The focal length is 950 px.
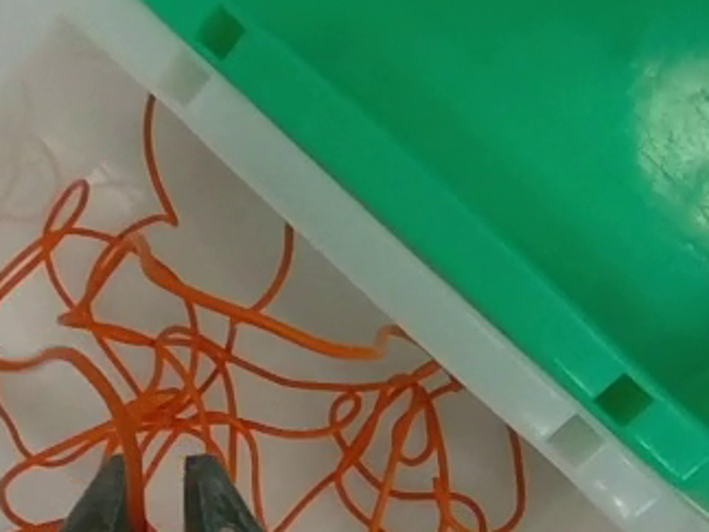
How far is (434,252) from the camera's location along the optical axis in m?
0.161

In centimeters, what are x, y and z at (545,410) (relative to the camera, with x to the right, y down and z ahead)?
(3.1, 2.4, 16.3)

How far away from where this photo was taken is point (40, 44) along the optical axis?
0.165 metres

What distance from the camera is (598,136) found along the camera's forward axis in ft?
0.766

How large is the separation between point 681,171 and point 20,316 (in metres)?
0.165

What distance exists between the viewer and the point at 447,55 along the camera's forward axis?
0.233 meters

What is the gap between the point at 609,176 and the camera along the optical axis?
0.767 ft

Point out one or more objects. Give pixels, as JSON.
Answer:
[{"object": "orange cable", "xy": [132, 445]}]

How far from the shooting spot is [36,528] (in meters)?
0.248

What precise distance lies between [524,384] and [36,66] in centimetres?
10.2

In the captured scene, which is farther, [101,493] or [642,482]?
[642,482]

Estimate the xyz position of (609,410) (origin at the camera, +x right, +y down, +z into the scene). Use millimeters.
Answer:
(40, 24, 161)

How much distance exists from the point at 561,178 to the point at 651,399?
0.277ft

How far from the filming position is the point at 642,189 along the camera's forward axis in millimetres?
234

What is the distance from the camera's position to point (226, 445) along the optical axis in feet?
0.786

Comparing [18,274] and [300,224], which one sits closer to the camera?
[300,224]

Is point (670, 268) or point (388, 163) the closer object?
point (388, 163)

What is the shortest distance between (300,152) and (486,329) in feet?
0.140
